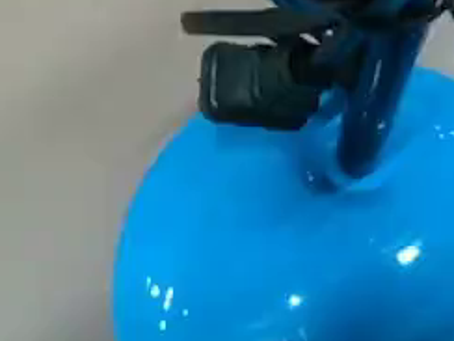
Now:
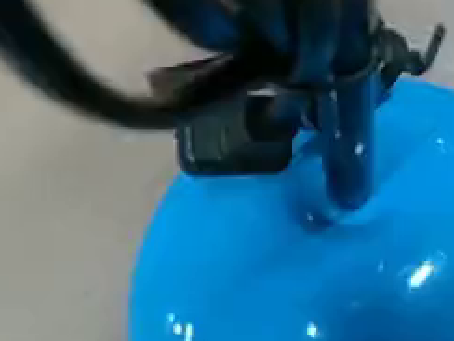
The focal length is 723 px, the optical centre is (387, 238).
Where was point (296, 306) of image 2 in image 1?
[288, 272]
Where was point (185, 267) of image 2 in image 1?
[180, 221]
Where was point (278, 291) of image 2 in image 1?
[270, 255]
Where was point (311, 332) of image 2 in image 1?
[298, 302]
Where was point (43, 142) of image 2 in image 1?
[44, 84]
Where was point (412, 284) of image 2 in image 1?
[401, 262]
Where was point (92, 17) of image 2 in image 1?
out of view
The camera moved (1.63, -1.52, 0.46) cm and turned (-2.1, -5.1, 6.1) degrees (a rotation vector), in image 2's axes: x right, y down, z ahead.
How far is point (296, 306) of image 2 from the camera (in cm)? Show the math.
Same point in image 1: (288, 272)
Lens distortion: small
With the camera's turn undone = (288, 272) rotated by (2.1, 5.1, -6.1) degrees = (356, 252)
Disparity in x = 356 - 296 = 60 px
Pixels from centre = 356 - 387 = -31 px
Depth = (focal length * move right - pixels from centre * move ahead) / disparity = (723 * 1.63 - (-31) * 0.46) / 60 = (1178.49 - (-14.26)) / 60 = 1192.75 / 60 = 19.9 cm
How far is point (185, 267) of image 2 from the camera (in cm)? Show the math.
Same point in image 1: (180, 221)
Lens distortion: small
With the camera's turn undone = (180, 221) rotated by (2.1, 5.1, -6.1) degrees = (246, 213)
Disparity in x = 246 - 185 = 61 px
Pixels from centre = 246 - 387 = -141 px
Depth = (focal length * move right - pixels from centre * move ahead) / disparity = (723 * 1.63 - (-141) * 0.46) / 61 = (1178.49 - (-64.86)) / 61 = 1243.35 / 61 = 20.4 cm
